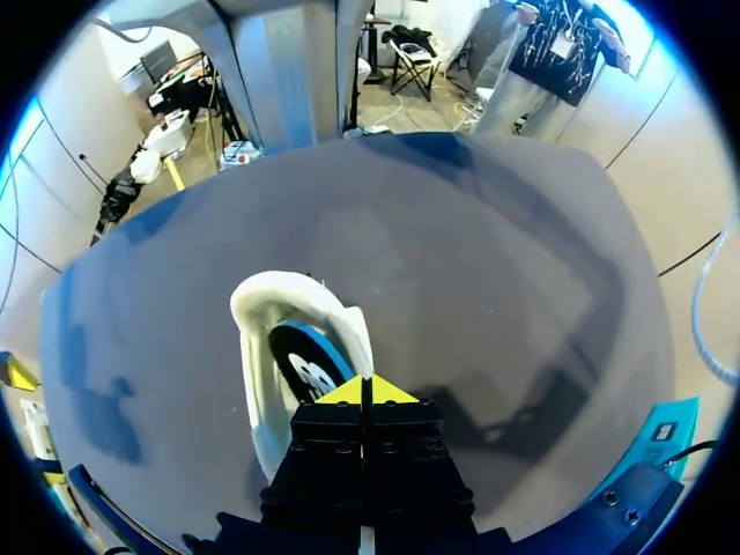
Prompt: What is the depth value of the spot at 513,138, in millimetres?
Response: About 348 mm

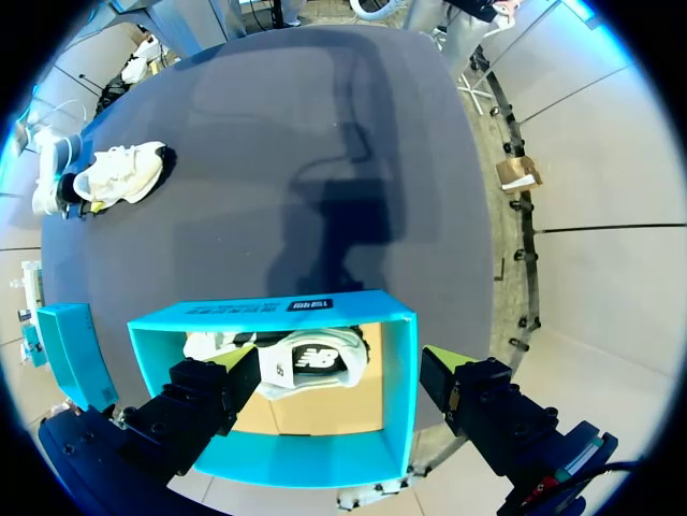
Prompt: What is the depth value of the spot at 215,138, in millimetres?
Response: About 329 mm

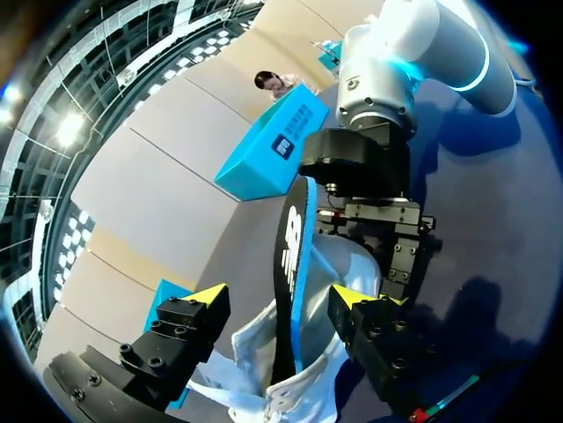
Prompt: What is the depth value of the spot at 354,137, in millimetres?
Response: About 110 mm

